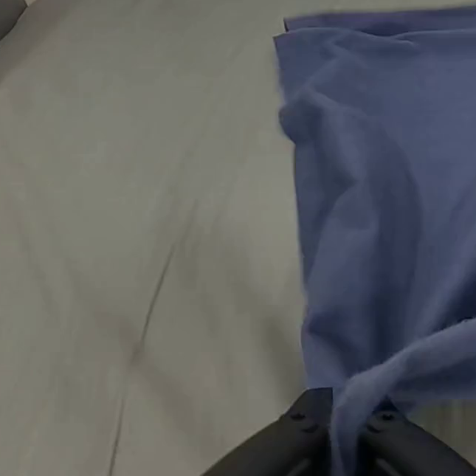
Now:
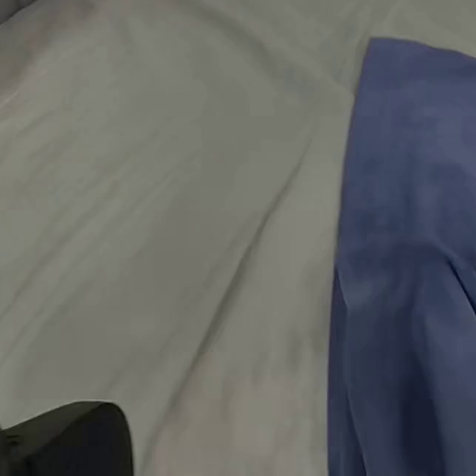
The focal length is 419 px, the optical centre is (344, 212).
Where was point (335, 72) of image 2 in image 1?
[141, 329]
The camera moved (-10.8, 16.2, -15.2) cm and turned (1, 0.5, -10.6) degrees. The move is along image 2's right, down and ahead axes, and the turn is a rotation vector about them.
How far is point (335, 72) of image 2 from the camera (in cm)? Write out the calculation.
In image 1: (141, 329)
Lens distortion: too large to triangulate
Depth: about 34.5 cm
